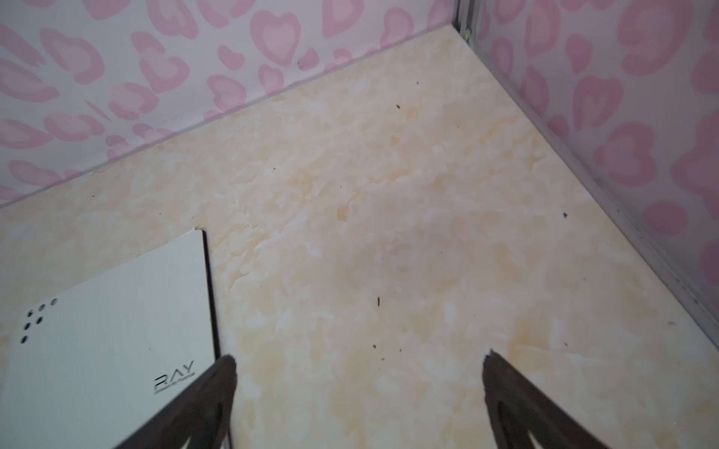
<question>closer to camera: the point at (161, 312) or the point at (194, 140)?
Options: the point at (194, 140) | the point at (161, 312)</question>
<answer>the point at (161, 312)</answer>
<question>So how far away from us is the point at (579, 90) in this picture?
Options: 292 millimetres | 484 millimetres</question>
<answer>292 millimetres</answer>
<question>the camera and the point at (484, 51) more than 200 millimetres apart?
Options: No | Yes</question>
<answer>Yes</answer>
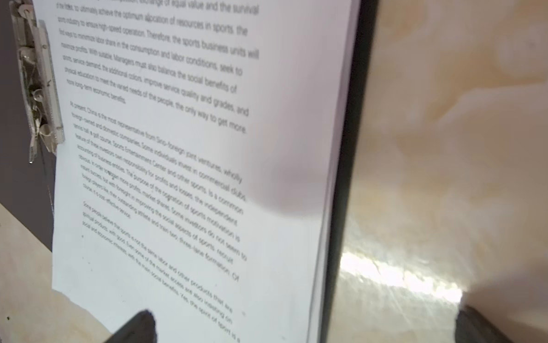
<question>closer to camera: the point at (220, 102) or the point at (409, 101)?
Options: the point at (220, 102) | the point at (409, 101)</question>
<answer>the point at (409, 101)</answer>
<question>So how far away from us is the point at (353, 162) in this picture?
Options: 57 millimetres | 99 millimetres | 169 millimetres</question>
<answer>99 millimetres</answer>
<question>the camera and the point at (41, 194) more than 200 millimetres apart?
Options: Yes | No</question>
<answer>Yes</answer>
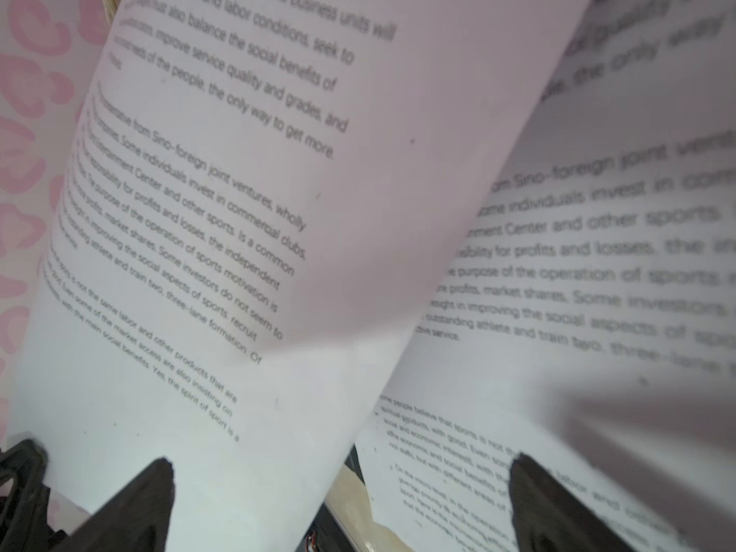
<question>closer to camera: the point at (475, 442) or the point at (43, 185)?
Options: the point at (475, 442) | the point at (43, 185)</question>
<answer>the point at (475, 442)</answer>
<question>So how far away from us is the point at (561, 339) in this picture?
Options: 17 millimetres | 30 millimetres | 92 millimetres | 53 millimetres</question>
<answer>92 millimetres</answer>
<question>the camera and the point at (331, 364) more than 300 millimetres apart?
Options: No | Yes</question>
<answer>No</answer>
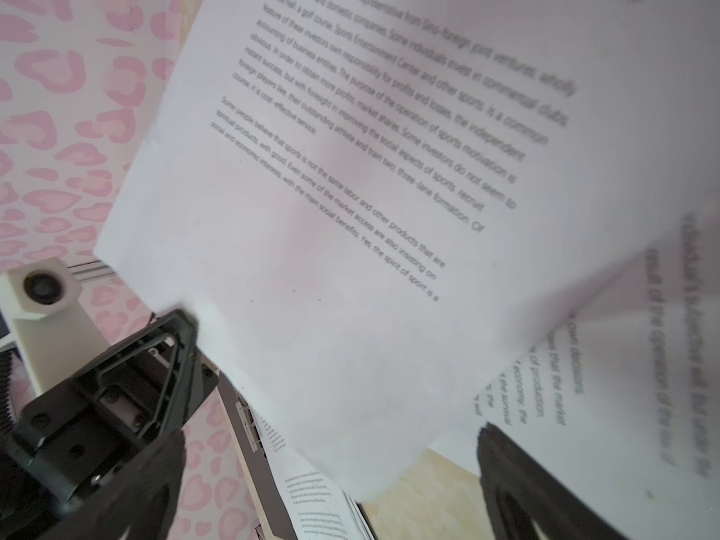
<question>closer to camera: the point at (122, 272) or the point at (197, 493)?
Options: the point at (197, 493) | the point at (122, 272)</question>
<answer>the point at (122, 272)</answer>
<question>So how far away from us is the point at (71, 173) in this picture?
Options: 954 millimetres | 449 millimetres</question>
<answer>449 millimetres</answer>
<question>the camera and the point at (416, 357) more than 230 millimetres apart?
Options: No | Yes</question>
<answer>No</answer>
